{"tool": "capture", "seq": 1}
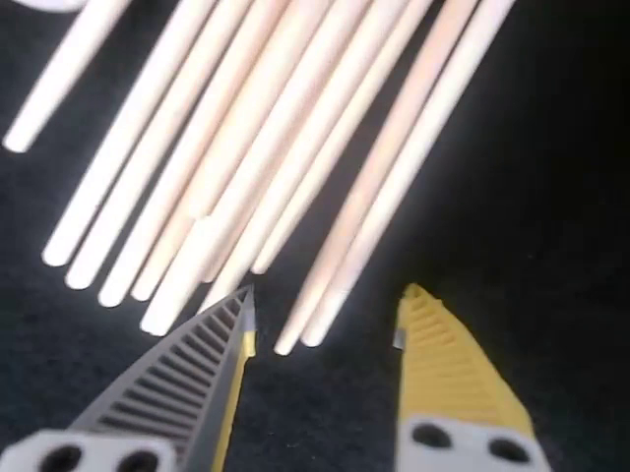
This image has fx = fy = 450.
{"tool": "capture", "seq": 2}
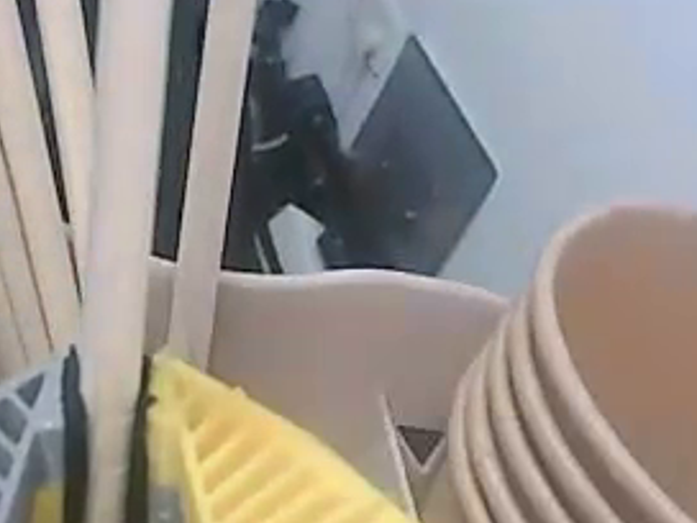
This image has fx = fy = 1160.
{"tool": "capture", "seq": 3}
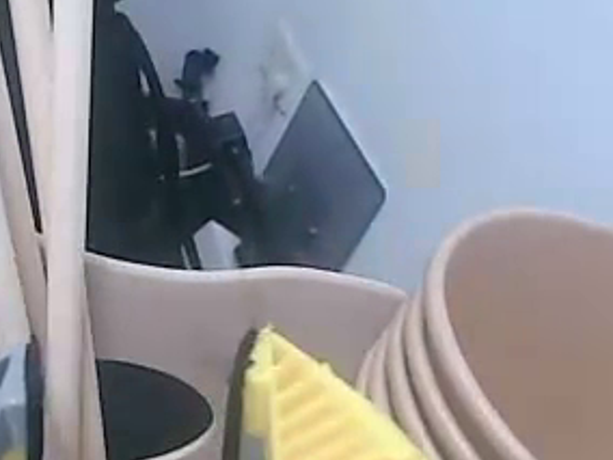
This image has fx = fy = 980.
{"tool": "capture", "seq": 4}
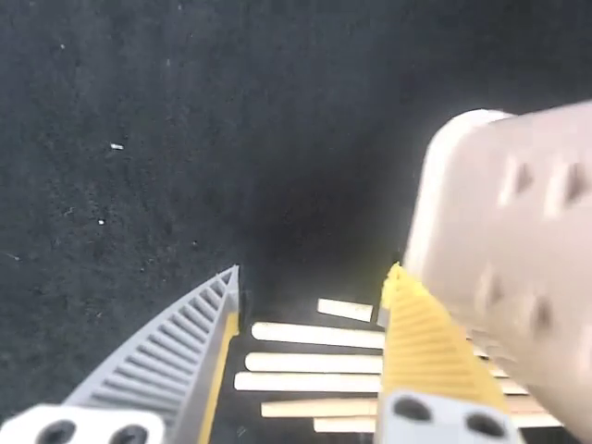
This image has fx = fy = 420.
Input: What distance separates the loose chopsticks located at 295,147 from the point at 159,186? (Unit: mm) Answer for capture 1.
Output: Between the loose chopsticks located at 295,147 and the point at 159,186, the distance is 38 millimetres.
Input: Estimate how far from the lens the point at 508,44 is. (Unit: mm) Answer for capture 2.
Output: Relative to the camera, the point at 508,44 sits at a depth of 993 millimetres.
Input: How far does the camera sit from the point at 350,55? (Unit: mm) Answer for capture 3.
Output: The distance between the lens and the point at 350,55 is 1011 millimetres.
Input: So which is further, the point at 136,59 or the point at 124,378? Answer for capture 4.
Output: Seen from the camera, of the point at 136,59 and the point at 124,378 the further one is the point at 136,59.
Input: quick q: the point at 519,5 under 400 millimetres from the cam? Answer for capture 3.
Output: no
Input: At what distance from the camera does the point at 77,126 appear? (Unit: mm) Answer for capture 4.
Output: The depth at the point at 77,126 is 130 millimetres.
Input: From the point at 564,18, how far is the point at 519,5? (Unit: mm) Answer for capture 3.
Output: From the point at 564,18 to the point at 519,5 it is 53 millimetres.
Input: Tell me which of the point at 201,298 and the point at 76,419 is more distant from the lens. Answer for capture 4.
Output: Between the point at 76,419 and the point at 201,298, the one that lies farther from the camera is the point at 201,298.
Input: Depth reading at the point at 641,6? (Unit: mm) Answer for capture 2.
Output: The depth at the point at 641,6 is 868 millimetres.
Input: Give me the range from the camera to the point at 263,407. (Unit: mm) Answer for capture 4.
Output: Looking through the camera, the point at 263,407 is about 150 millimetres away.
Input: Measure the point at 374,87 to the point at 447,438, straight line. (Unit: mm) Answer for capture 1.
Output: Taking depth into account, the point at 374,87 and the point at 447,438 are 75 millimetres apart.
